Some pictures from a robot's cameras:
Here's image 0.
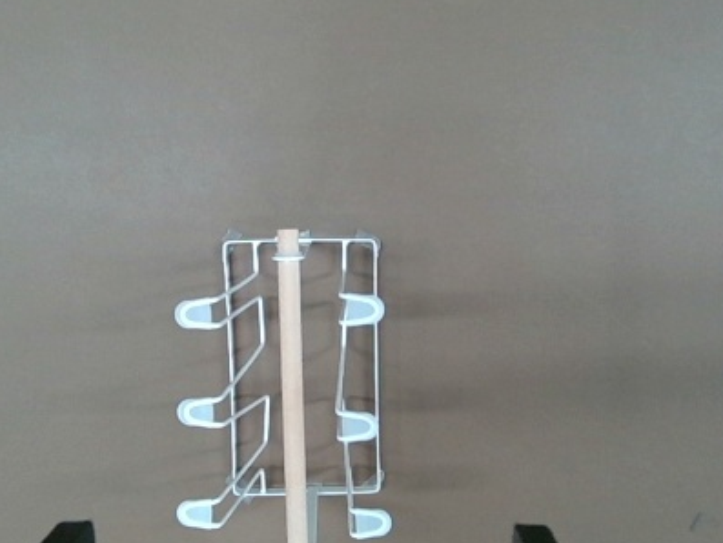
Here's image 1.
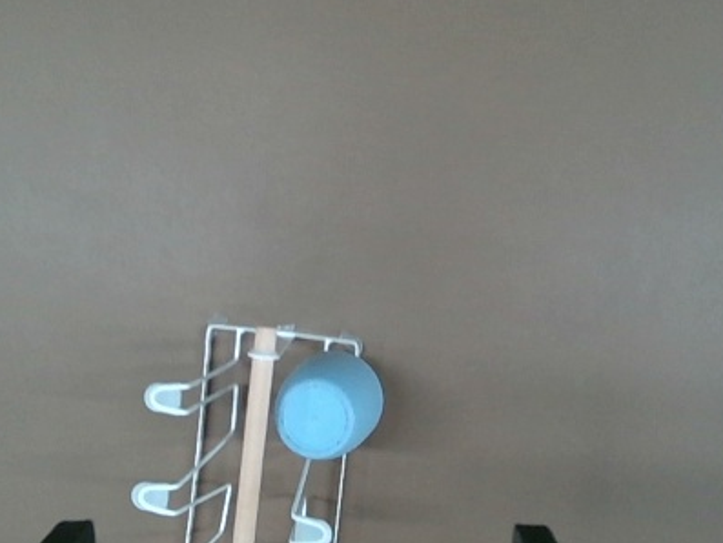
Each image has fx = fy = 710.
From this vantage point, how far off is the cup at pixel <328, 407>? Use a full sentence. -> In camera coordinates, the cup at pixel <328, 407> has a depth of 457 millimeters.
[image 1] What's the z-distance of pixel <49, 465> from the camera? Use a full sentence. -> Pixel <49, 465> has a depth from the camera of 611 millimeters.
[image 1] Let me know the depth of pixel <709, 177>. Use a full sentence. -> The z-distance from the camera to pixel <709, 177> is 634 millimeters.
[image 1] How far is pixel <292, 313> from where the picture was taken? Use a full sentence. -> From where the picture was taken, pixel <292, 313> is about 621 millimeters away.
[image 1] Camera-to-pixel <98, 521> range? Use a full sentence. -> The camera sees pixel <98, 521> at a depth of 611 millimeters.
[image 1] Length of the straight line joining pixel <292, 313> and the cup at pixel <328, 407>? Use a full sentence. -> As the crow flies, pixel <292, 313> to the cup at pixel <328, 407> is 175 millimeters.
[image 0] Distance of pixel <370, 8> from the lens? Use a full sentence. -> Along the camera's viewing axis, pixel <370, 8> is 603 millimeters out.
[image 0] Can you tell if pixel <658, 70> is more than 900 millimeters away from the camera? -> nope
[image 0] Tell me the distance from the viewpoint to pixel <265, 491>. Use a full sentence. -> The distance between the camera and pixel <265, 491> comes out to 626 millimeters.
